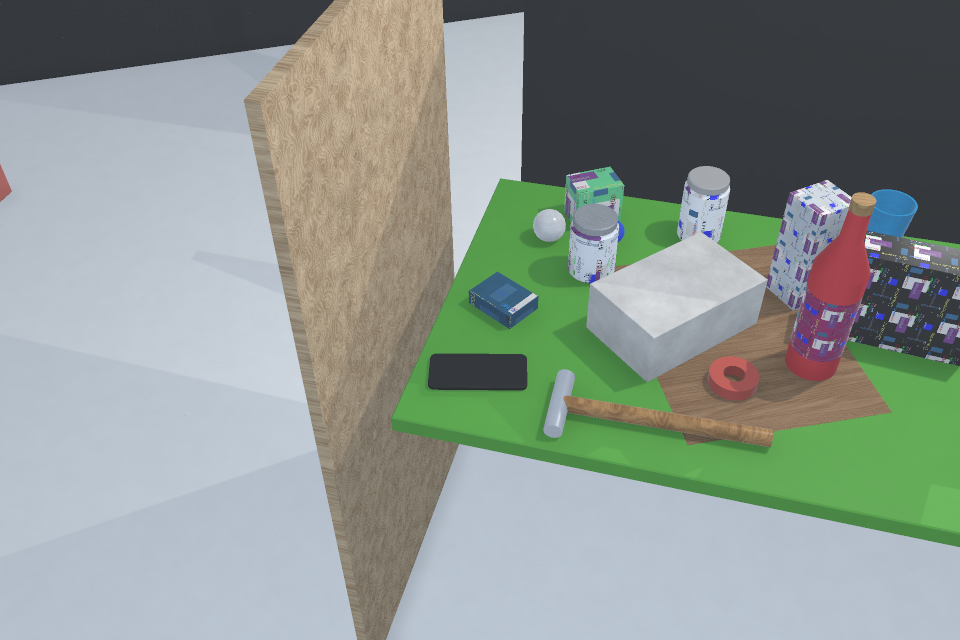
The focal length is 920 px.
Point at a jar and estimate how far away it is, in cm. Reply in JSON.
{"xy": [593, 242], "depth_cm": 147.2}
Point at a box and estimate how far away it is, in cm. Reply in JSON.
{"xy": [674, 305], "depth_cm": 135.8}
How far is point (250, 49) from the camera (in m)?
3.94
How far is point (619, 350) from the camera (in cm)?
140.1
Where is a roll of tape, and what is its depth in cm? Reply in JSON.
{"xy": [730, 386], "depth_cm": 133.6}
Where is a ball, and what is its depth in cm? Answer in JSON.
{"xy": [549, 225], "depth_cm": 158.2}
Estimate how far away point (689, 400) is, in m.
1.34
